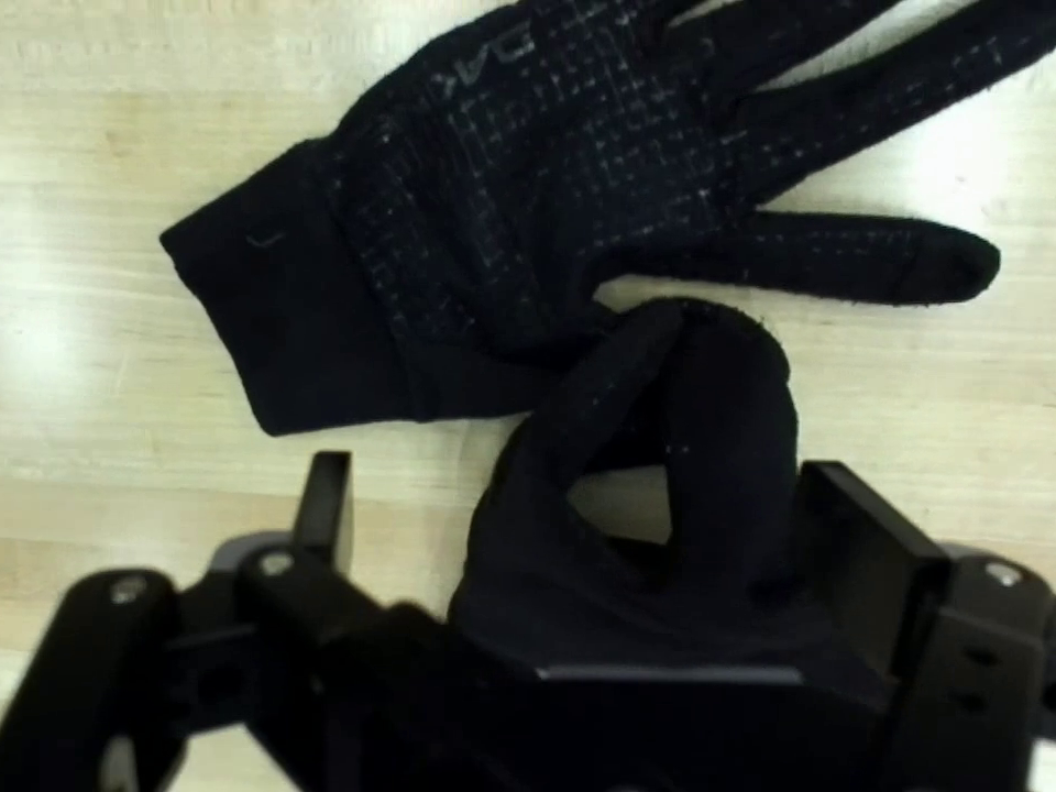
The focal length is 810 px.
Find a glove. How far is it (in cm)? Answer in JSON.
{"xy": [565, 152], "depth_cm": 20.4}
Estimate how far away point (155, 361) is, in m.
0.268
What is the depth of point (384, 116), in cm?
20.7
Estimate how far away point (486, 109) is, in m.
0.197
